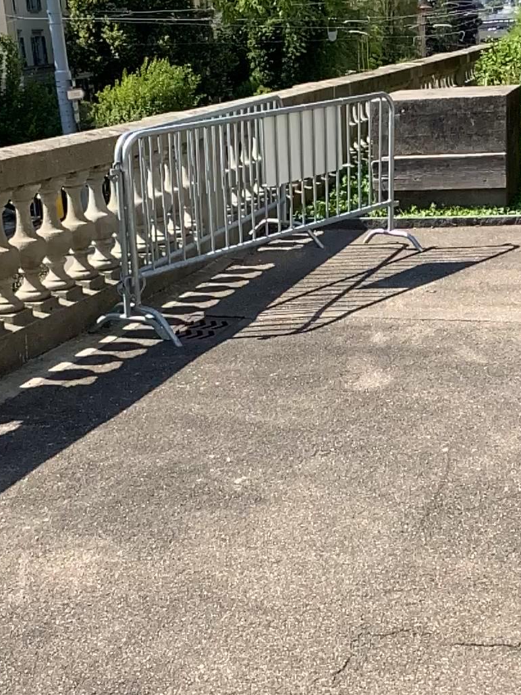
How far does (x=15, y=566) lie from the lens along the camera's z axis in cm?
346

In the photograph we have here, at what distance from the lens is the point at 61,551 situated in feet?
11.6

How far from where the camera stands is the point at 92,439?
4.51m

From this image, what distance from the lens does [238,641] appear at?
113 inches

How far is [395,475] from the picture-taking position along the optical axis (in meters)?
3.85

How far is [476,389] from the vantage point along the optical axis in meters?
4.65

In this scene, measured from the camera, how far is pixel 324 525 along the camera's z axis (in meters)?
3.51

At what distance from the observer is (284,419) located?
4.54 metres

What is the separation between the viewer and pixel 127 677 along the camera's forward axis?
277 cm
